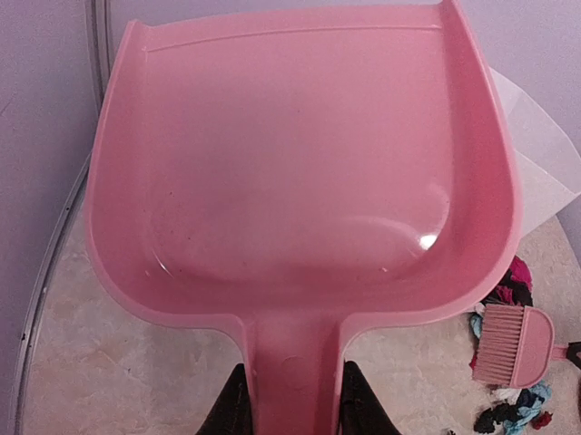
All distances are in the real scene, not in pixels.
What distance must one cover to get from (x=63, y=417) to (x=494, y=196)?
1.338 ft

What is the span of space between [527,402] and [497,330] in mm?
143

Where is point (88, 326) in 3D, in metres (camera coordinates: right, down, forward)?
(-0.234, 0.125, 0.305)

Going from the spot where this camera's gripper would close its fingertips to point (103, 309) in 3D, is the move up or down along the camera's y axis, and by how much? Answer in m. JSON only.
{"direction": "down", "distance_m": 0.057}

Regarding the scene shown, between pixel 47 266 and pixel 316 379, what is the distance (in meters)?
0.44

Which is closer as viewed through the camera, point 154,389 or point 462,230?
point 462,230

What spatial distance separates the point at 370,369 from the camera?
0.36 m

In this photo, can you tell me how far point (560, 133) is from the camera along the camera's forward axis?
0.898ft

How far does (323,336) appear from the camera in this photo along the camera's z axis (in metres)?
0.08

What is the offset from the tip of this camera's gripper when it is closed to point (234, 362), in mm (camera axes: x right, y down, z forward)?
(-64, 110, 236)

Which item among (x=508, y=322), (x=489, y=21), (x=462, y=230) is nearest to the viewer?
(x=462, y=230)

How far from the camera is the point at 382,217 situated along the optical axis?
115mm

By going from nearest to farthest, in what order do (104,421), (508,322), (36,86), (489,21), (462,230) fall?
1. (462,230)
2. (104,421)
3. (36,86)
4. (508,322)
5. (489,21)

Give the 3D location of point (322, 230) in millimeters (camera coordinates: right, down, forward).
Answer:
(11, 5, 117)

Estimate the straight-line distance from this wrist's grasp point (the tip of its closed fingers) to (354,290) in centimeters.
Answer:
3.5

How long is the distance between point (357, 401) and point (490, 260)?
54 millimetres

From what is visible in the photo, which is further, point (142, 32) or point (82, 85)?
point (82, 85)

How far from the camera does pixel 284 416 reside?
0.07 metres

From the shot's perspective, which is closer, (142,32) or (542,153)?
(142,32)

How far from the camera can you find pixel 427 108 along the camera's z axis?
4.48 inches

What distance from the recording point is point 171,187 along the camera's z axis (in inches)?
4.82

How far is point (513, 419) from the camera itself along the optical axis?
0.33 metres

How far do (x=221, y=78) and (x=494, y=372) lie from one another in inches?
19.16

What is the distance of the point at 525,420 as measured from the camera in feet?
1.04

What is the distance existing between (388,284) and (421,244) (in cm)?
2.0

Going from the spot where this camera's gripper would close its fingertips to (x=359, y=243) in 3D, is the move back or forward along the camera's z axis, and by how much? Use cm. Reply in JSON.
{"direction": "forward", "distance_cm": 2.1}

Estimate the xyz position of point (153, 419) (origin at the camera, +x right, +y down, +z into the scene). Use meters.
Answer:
(-0.143, 0.210, 0.268)
